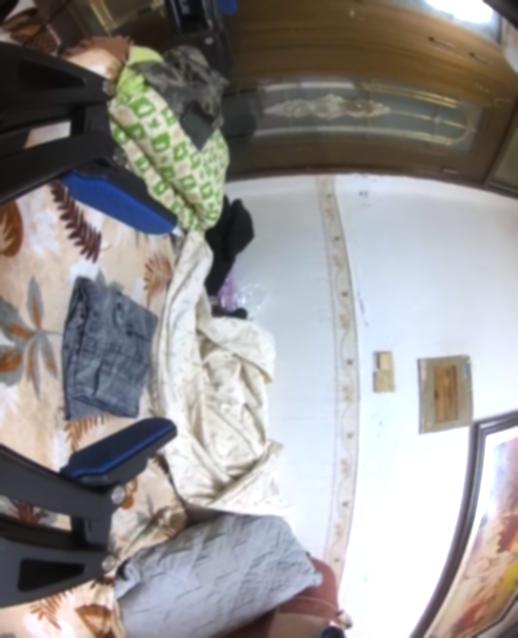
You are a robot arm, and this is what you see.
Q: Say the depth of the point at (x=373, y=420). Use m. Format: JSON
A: {"value_m": 0.937}
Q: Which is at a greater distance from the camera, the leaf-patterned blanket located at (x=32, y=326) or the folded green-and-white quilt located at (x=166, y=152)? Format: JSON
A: {"value": "folded green-and-white quilt"}
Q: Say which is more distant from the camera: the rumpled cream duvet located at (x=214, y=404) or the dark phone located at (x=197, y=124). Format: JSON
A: {"value": "rumpled cream duvet"}
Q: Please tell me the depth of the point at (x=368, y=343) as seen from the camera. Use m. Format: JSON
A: {"value_m": 1.045}
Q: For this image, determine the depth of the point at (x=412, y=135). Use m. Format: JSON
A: {"value_m": 0.934}
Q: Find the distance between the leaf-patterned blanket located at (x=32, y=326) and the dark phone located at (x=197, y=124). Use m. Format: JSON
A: {"value_m": 0.512}
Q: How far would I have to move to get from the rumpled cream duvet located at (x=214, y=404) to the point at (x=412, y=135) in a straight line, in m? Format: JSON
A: {"value_m": 1.498}
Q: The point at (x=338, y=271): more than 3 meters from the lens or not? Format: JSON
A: {"value": false}
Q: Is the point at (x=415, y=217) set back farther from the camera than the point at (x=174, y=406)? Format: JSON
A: {"value": true}
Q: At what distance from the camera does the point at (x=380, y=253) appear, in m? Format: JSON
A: {"value_m": 1.170}
